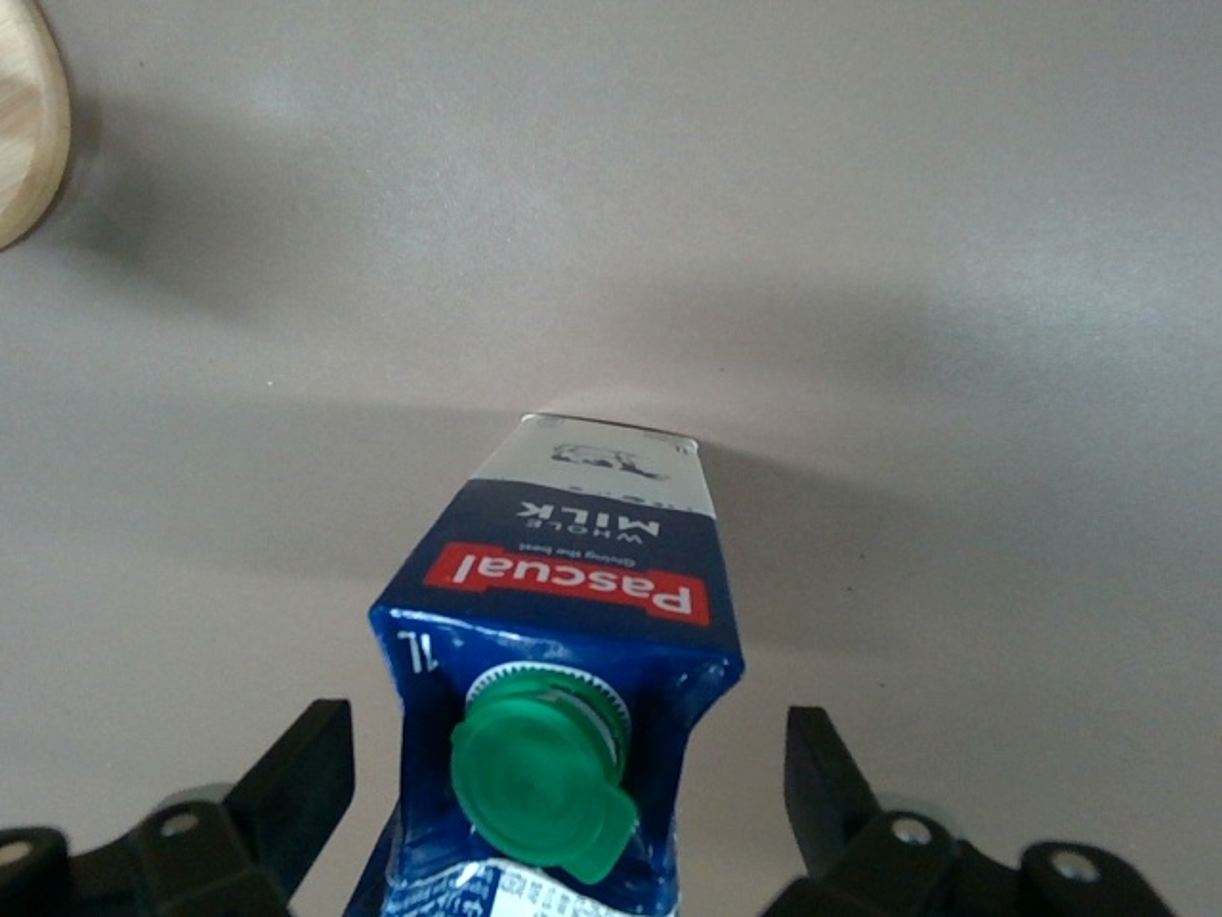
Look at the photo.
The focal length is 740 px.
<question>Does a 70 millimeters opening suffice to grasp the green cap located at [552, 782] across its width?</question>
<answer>yep</answer>
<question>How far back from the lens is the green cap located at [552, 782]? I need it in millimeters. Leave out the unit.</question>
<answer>124</answer>
